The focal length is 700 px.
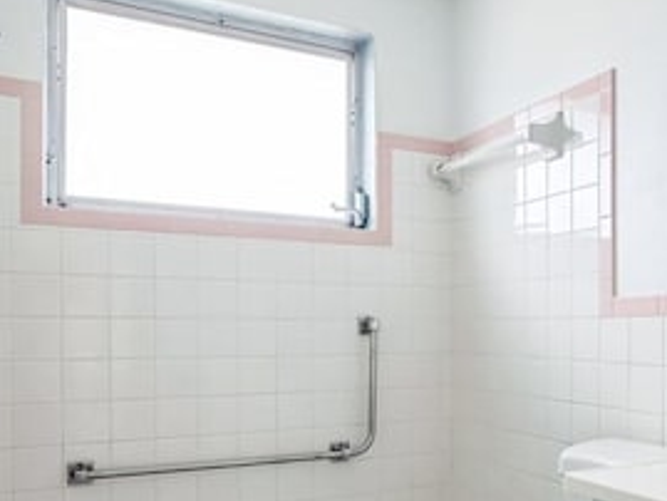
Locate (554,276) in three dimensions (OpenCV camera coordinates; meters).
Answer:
(0.64, 0.07, 1.94)

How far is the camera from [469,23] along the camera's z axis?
2494 mm

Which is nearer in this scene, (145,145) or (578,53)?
(578,53)

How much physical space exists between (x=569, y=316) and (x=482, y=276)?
0.47 metres

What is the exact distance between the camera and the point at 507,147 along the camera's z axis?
2.13m

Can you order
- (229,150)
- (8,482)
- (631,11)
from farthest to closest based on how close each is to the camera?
(229,150), (8,482), (631,11)

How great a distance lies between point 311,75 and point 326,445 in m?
1.27

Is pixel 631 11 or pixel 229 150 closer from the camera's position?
pixel 631 11

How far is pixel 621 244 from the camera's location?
5.53ft

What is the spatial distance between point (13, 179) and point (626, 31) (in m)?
1.68

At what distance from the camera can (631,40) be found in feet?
5.59

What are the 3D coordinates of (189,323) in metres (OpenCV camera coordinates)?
(-0.40, 0.23, 2.24)

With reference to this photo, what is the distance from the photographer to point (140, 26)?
2.45 meters

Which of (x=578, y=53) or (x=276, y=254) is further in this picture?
(x=276, y=254)

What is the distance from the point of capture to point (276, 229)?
7.68 ft

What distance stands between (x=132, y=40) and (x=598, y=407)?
70.9 inches

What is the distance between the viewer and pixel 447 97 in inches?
101

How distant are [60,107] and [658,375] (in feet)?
6.09

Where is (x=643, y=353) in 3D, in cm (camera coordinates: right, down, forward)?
(75, 25, 156)

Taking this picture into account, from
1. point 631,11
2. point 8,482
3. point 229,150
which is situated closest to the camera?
point 631,11

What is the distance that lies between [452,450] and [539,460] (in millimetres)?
528

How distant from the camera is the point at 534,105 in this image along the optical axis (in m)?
2.09

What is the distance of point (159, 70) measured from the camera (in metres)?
2.45
